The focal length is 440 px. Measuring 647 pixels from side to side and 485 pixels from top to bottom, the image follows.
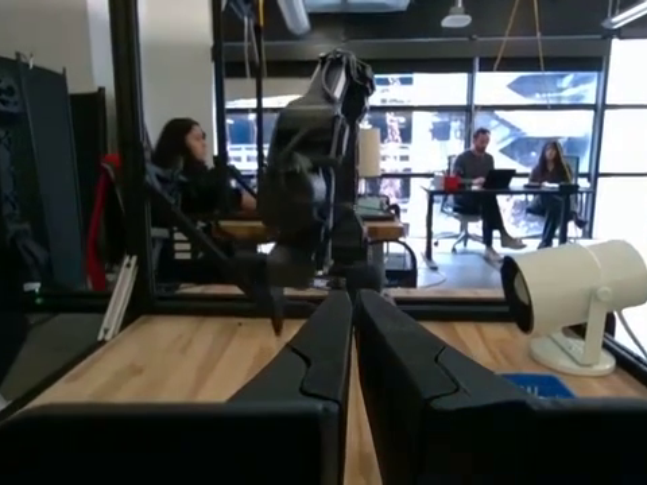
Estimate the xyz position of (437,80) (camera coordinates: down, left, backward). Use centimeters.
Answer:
(-153.8, -107.7, -413.7)

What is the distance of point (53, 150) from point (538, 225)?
392.3cm

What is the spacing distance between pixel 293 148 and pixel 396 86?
402.0cm

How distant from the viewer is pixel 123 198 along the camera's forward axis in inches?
28.80

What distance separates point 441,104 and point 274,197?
4.102 metres

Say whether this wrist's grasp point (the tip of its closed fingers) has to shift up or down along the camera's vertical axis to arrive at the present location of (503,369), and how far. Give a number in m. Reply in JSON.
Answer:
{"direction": "down", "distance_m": 0.148}

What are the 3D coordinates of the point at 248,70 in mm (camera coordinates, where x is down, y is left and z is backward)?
(-1484, 646, -3756)

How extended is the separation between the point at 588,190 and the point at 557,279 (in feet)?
13.744

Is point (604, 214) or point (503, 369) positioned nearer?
point (503, 369)

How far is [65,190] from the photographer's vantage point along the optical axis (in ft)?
10.495

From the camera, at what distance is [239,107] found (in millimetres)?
3797

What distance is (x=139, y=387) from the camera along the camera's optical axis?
0.526 m

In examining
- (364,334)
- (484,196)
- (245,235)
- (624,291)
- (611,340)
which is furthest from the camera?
(484,196)

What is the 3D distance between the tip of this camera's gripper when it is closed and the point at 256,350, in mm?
544

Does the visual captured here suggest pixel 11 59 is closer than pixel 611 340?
No

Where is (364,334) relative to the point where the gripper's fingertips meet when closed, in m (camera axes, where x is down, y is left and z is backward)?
(0.002, 0.001, 0.018)

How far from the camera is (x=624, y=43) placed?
152.20 inches

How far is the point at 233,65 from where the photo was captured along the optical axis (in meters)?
3.776

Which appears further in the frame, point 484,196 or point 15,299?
point 484,196

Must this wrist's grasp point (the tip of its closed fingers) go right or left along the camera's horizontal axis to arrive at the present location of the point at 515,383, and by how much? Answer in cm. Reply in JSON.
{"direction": "right", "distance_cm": 18.4}

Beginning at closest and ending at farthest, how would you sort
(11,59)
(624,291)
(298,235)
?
(298,235) → (624,291) → (11,59)

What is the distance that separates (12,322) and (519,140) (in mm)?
4308

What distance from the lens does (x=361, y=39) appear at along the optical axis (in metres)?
4.130

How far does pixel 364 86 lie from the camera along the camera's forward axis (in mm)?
683

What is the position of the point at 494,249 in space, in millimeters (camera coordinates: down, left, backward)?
(65, -1519, -3922)

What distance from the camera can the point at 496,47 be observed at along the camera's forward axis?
4.028 m

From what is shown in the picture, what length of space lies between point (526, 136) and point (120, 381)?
4362mm
